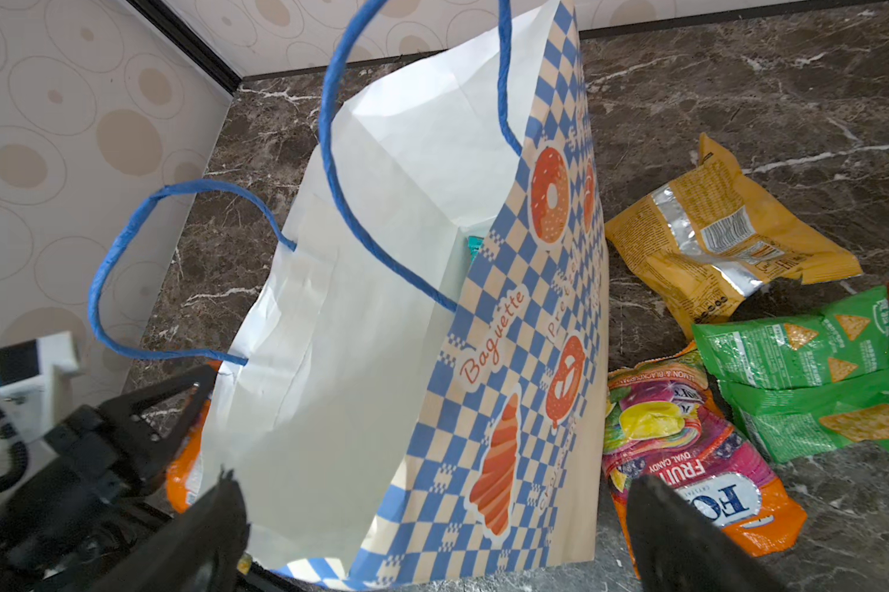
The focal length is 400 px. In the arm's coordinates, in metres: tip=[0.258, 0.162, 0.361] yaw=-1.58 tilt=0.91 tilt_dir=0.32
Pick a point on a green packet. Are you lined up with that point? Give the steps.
Green packet: at (817, 376)
Where the gripper would land, going straight down: (525, 466)
Gap right in the image: about 0.196 m
Gap up in the image: about 0.054 m
Image right, in the arm's axes = (cos(yaw), sin(yaw)) = (cos(-1.58), sin(-1.58)) = (-0.009, -1.000)
Image up, in the arm's axes = (-sin(yaw), cos(yaw)) = (1.000, -0.009)
Move = gap right * image right + gap up * image up = 0.196 * (-0.009, -1.000) + 0.054 * (1.000, -0.009) = (0.052, -0.196) m
Target = tip + move = (0.258, 0.162) + (0.052, -0.196) = (0.310, -0.034) m
Length of the move = sqrt(0.052^2 + (-0.196)^2) = 0.203 m
Lined up (within 0.02 m)? 0.203 >= 0.02, so no
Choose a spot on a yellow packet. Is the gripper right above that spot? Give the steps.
Yellow packet: at (707, 239)
Where the gripper would land, going straight down: (525, 466)
Gap right in the image: about 0.151 m
Gap up in the image: about 0.173 m
Image right, in the arm's axes = (cos(yaw), sin(yaw)) = (cos(-1.58), sin(-1.58)) = (-0.009, -1.000)
Image up, in the arm's axes = (-sin(yaw), cos(yaw)) = (1.000, -0.009)
Move = gap right * image right + gap up * image up = 0.151 * (-0.009, -1.000) + 0.173 * (1.000, -0.009) = (0.172, -0.153) m
Target = tip + move = (0.258, 0.162) + (0.172, -0.153) = (0.430, 0.009) m
Length of the move = sqrt(0.172^2 + (-0.153)^2) = 0.230 m
Lined up (within 0.02 m)? 0.230 >= 0.02, so no
